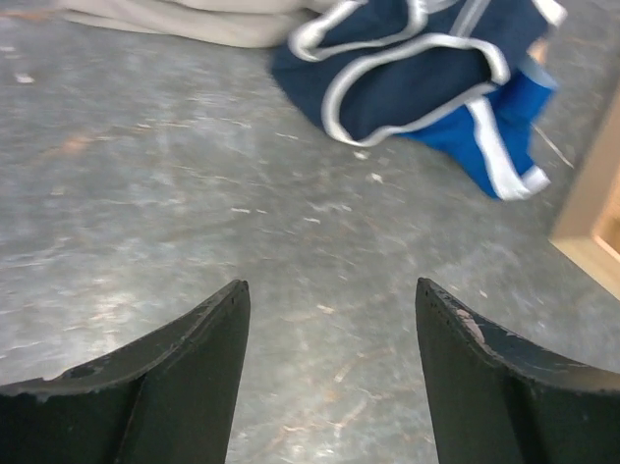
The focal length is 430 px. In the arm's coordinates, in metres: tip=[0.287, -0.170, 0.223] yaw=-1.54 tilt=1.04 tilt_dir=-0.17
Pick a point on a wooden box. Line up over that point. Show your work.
Wooden box: pixel (597, 216)
Spot straight below the gripper: (250, 289)
Offset right in the picture ≈ 0.331 m
Offset up in the picture ≈ 0.069 m
Picture right, in the arm's axes = (cos(yaw), sin(yaw)) = (cos(-1.54), sin(-1.54)) = (0.031, -1.000)
Picture up, in the arm's axes = (-sin(yaw), cos(yaw)) = (1.000, 0.031)
Move = offset right × picture right + offset up × picture up = 0.331 × (0.031, -1.000) + 0.069 × (1.000, 0.031) = (0.079, -0.329) m
Target = tip + move = (0.287, -0.170) + (0.079, -0.329) = (0.366, -0.499) m
Distance to move = √(0.079² + (-0.329)²) = 0.338 m
Lined up before moving (within 0.02 m)? 0.338 ≥ 0.02, so no
